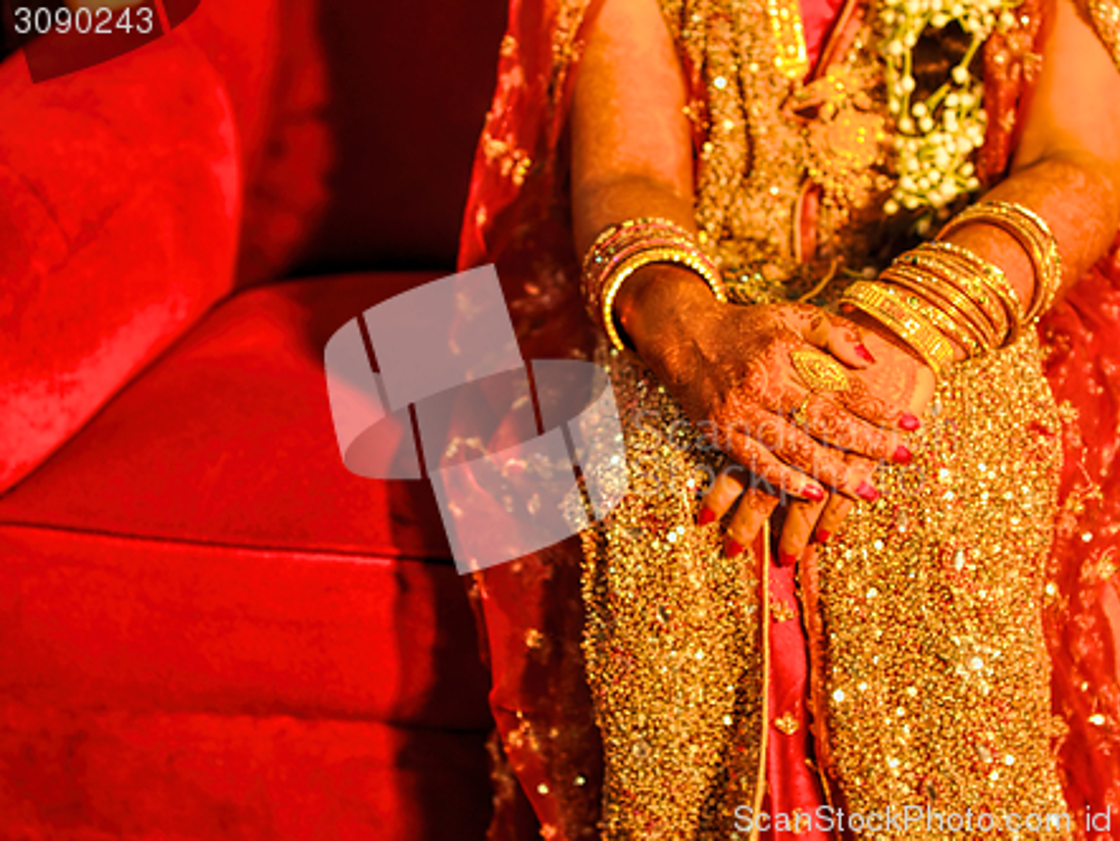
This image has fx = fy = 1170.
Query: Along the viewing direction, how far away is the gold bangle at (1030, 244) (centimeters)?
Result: It's about 63.3 centimeters away.
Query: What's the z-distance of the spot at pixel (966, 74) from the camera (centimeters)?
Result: Estimated at 70.0 centimeters.
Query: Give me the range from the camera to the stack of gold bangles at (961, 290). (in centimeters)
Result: Its depth is about 61.1 centimeters.
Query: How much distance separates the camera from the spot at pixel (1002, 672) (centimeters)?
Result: 60.1 centimeters from the camera.
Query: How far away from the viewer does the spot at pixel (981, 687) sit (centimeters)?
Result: The camera is 59.9 centimeters from the spot at pixel (981, 687).
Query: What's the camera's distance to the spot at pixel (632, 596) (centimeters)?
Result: 61.6 centimeters.
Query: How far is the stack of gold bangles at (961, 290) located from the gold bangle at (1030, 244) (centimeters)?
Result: Just about 5.6 centimeters.
